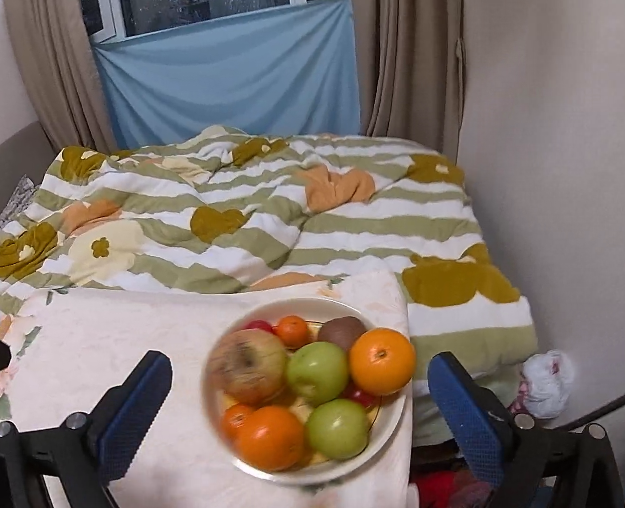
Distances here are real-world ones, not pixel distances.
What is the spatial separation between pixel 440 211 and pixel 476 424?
2.565ft

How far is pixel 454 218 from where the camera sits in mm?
748

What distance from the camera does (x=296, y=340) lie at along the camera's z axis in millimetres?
309

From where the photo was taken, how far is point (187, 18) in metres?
1.041

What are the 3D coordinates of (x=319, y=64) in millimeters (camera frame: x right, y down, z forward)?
(41, -879, 1227)

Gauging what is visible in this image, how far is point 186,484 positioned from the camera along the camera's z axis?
0.213 meters

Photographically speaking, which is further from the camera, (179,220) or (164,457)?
(179,220)

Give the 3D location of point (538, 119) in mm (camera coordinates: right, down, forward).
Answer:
(597, -360, 586)

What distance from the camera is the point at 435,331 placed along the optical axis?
0.462 meters

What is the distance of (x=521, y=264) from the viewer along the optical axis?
2.433 ft

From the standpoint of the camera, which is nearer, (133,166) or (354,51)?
(133,166)

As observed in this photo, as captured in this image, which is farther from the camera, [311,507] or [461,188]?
[461,188]

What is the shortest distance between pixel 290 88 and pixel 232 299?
1.246m

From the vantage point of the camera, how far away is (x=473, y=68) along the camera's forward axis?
888 millimetres

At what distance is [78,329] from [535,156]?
106.0cm

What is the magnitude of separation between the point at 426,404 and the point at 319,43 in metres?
1.412

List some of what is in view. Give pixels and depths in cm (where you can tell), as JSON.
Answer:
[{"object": "wall", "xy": [571, 128]}, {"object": "white crumpled bag", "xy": [544, 377], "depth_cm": 49.6}, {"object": "big red-yellow apple", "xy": [250, 372], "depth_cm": 24.5}, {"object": "cream bowl", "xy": [390, 432], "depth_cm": 22.3}, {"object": "kiwi", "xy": [341, 331], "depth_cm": 29.0}]

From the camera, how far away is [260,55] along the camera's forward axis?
119.4cm
